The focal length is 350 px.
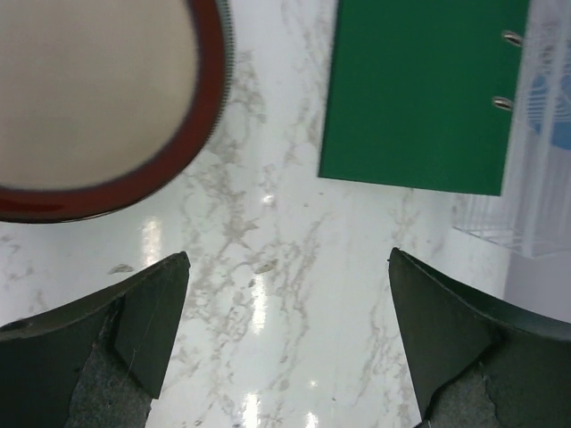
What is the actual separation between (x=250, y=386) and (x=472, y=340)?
0.299 meters

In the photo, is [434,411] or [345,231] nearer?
[434,411]

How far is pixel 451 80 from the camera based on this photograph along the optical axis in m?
0.401

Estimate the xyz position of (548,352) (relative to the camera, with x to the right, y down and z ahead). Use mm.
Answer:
(41, 22, 55)

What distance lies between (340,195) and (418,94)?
0.474 ft

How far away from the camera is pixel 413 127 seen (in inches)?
15.29

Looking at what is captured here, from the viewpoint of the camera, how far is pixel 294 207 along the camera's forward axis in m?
0.338

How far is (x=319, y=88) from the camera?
1.104 ft

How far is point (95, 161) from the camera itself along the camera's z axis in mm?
193

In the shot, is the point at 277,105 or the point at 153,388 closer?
the point at 153,388

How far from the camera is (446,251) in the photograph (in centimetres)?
54.7

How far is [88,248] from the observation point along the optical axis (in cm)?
23.0

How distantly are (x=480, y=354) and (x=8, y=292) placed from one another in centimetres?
24.7

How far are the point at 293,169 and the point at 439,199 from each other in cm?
28.0

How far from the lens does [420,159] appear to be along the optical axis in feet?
1.313

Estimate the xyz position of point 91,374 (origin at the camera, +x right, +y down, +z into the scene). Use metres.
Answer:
(-0.045, 0.036, 0.078)

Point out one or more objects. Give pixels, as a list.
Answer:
- flat green ring binder (419, 88)

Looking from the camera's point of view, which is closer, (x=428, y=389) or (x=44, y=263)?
(x=428, y=389)
